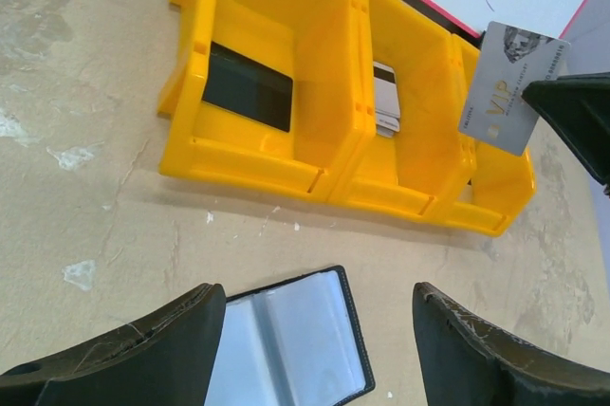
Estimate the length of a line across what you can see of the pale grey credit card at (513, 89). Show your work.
Physical size ≈ 8.0 cm
Opposite edges: (498, 147), (530, 32)
Size in pixels = √((530 - 498)² + (147 - 32)²) = 119 px
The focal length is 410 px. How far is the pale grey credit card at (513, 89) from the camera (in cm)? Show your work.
Depth = focal length × physical size / size in pixels = 410 × 8.0 / 119 = 27.6 cm
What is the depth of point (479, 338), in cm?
9.2
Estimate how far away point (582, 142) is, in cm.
25.9
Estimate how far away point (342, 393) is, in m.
0.305
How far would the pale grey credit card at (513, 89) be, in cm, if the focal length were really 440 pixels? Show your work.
Depth = focal length × physical size / size in pixels = 440 × 8.0 / 119 = 29.6 cm
